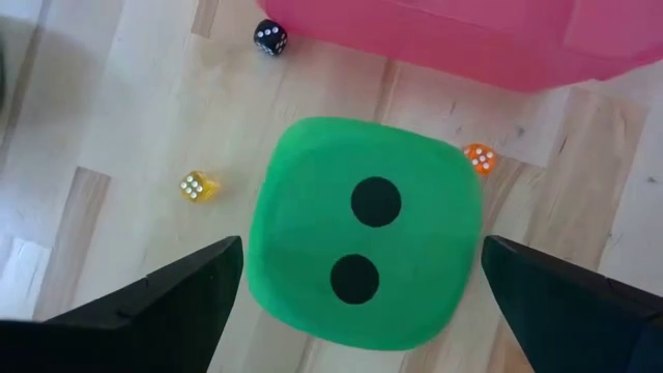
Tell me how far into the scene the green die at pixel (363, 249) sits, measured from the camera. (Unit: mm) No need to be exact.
109 millimetres
